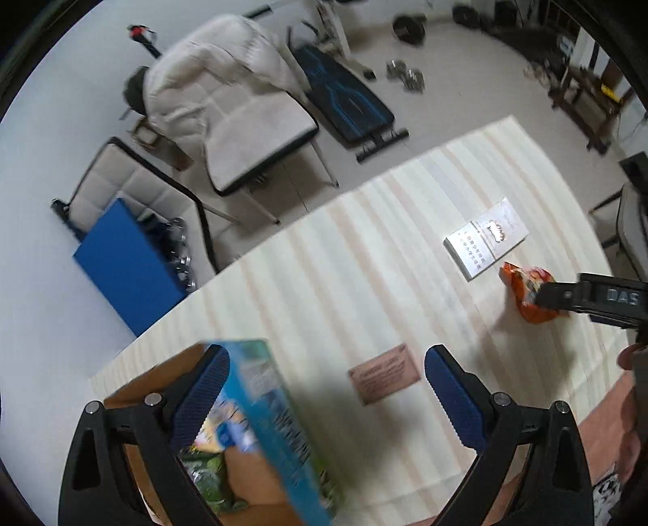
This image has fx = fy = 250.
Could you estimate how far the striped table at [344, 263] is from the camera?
around 28.9 cm

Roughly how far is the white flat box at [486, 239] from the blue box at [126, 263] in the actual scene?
around 97.1 cm

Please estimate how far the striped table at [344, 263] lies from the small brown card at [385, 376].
around 13.8 cm

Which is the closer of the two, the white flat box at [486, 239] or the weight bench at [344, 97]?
the white flat box

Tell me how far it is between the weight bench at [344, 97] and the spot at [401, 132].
around 34.8 cm

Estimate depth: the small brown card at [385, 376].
around 25.3 cm

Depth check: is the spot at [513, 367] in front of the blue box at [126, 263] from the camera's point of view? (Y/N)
Y

